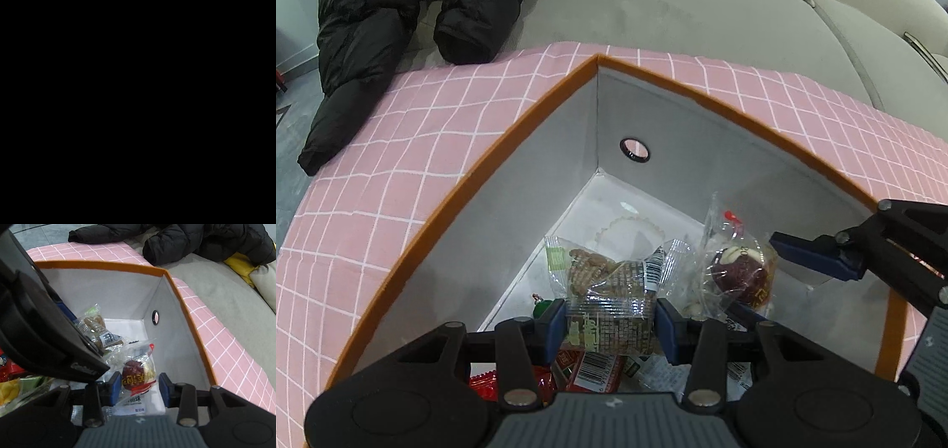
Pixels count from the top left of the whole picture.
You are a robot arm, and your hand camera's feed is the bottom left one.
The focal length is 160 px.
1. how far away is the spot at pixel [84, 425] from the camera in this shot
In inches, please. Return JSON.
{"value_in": 2.1}
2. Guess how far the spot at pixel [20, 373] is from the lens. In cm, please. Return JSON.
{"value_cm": 14.7}
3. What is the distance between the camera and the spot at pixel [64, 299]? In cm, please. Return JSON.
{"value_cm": 21.8}
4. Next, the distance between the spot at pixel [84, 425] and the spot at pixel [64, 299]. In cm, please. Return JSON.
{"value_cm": 20.7}
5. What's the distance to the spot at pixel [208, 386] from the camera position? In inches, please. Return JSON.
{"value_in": 5.3}
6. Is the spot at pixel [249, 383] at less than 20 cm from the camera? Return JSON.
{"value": false}
